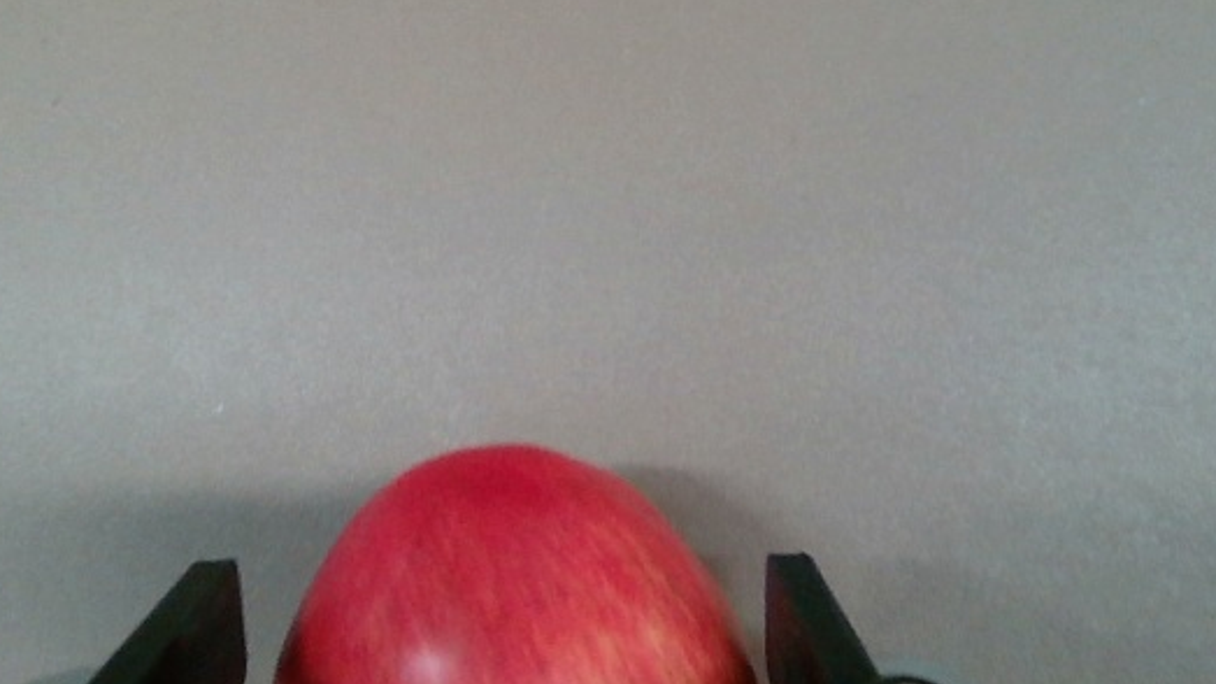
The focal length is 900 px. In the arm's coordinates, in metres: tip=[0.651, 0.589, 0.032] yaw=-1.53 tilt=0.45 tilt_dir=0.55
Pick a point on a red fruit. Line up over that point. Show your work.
Red fruit: at (510, 636)
Going straight down, the gripper lands at: (506, 578)
Gap right in the picture ≈ 0.014 m
Gap up in the picture ≈ -0.004 m
Picture right, in the arm's axes = (cos(yaw), sin(yaw)) = (cos(-1.53), sin(-1.53)) = (0.041, -0.999)
Picture up, in the arm's axes = (-sin(yaw), cos(yaw)) = (0.999, 0.041)
Move = gap right × picture right + gap up × picture up = 0.014 × (0.041, -0.999) + (-0.004) × (0.999, 0.041) = (-0.003, -0.014) m
Goal = tip + move = (0.651, 0.589) + (-0.003, -0.014) = (0.648, 0.575) m
Length of the move = √((-0.003)² + (-0.014)²) = 0.014 m
Already lined up (within 0.02 m)? 0.014 < 0.02, so yes
